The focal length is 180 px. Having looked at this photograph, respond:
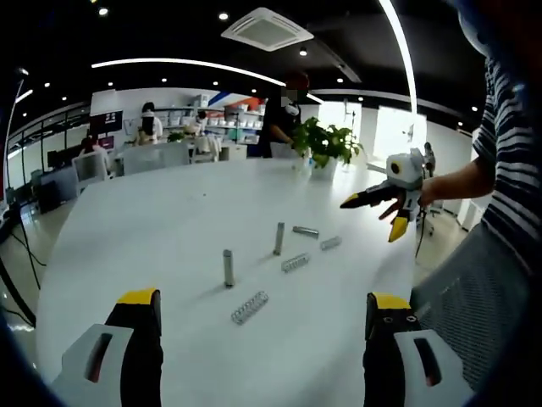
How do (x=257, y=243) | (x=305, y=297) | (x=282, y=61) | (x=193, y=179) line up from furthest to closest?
1. (x=282, y=61)
2. (x=193, y=179)
3. (x=257, y=243)
4. (x=305, y=297)

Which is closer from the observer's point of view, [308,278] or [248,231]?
[308,278]

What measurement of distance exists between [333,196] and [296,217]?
10.74 inches

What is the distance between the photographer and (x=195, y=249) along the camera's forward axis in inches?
11.57

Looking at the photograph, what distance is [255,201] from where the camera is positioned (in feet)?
1.741

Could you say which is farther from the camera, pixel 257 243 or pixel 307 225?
pixel 307 225

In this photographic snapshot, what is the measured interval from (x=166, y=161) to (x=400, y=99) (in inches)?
207.45

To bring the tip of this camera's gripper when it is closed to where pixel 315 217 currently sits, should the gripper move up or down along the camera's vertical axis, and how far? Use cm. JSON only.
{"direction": "up", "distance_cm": 4.0}

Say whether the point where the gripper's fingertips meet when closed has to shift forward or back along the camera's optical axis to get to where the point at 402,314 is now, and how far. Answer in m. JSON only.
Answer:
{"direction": "back", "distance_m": 0.051}

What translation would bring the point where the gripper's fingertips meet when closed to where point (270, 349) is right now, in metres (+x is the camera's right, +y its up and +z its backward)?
(-0.001, -0.086, -0.030)

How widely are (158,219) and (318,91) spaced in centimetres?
590.9

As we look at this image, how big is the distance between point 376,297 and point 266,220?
1.123ft

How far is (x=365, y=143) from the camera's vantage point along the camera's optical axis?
13.750 feet

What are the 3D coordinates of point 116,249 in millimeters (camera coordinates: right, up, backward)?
(-292, -75, -248)

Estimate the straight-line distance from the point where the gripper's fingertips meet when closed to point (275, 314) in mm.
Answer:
101

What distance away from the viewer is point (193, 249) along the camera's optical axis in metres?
0.293

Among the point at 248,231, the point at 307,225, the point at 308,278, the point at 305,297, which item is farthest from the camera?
the point at 307,225

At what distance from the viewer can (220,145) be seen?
9.382ft

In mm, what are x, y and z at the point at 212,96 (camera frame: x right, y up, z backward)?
(-1641, 3404, -4393)

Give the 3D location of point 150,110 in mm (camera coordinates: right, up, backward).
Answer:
(-1547, 1311, -1713)

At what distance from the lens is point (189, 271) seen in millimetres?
242

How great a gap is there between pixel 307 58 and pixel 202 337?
4.686 meters

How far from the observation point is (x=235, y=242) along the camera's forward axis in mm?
329

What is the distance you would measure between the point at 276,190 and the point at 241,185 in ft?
0.452

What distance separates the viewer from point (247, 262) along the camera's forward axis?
279 mm

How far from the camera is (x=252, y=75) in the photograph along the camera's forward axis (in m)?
3.822

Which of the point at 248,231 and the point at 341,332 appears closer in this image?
the point at 341,332
